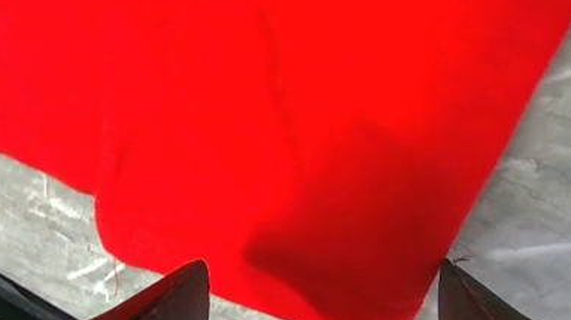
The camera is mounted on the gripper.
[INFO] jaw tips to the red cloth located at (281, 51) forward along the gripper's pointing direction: 2.7 centimetres.
